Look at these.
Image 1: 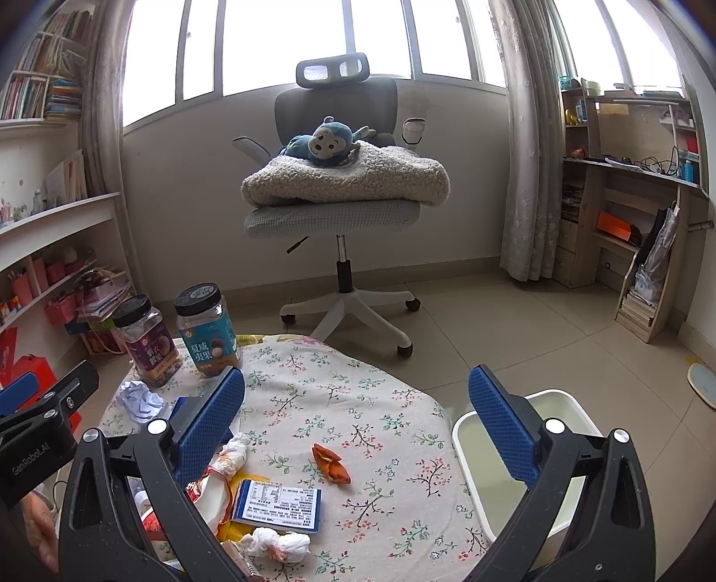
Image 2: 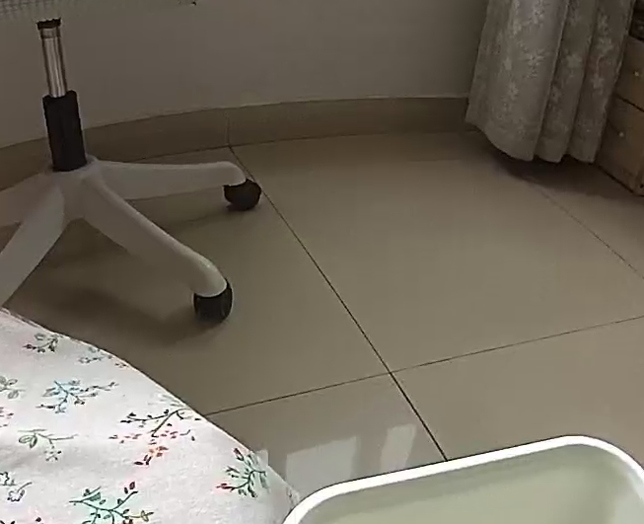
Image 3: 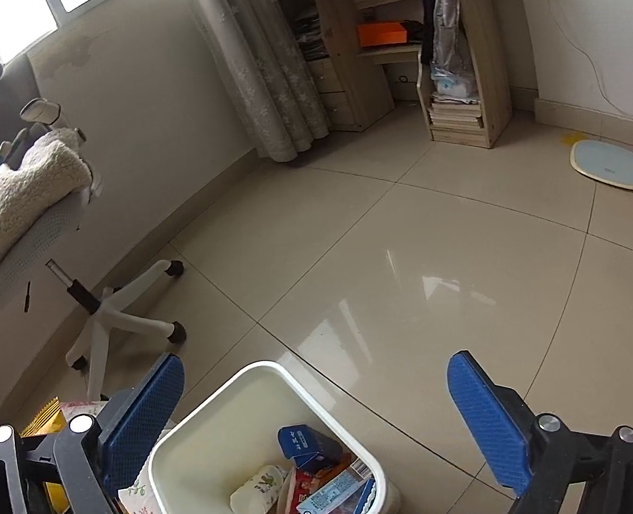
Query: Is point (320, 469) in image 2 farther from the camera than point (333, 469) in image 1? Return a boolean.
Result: True
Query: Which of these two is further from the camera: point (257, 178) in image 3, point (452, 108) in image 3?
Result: point (257, 178) in image 3
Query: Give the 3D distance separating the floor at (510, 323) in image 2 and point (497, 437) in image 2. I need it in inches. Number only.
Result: 9.1
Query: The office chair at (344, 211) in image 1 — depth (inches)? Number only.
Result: 25.5
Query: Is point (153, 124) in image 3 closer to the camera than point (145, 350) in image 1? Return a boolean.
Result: False
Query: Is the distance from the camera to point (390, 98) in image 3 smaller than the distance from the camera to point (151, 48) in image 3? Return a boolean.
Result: False
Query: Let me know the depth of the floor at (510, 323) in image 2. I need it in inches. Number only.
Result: 34.0
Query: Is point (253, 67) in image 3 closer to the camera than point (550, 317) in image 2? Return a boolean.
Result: False
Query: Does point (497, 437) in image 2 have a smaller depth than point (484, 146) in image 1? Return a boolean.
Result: True
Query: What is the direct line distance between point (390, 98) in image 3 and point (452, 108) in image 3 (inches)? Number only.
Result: 21.3
